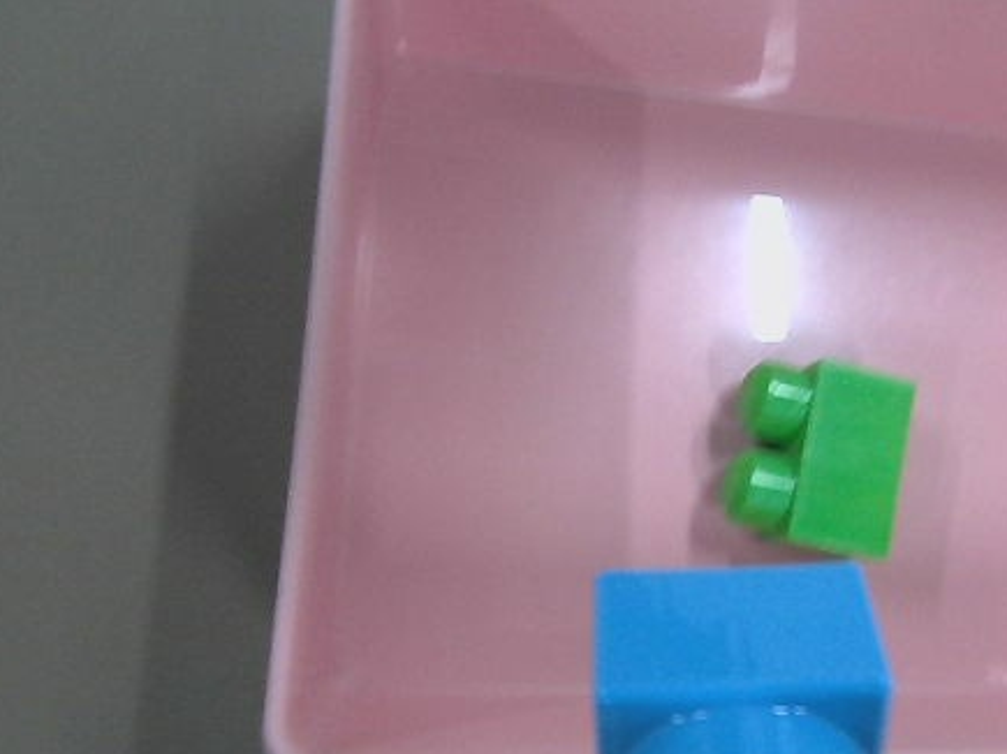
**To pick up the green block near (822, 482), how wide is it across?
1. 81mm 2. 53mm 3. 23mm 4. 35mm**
2

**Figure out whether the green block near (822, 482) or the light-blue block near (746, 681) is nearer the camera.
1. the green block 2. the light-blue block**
2

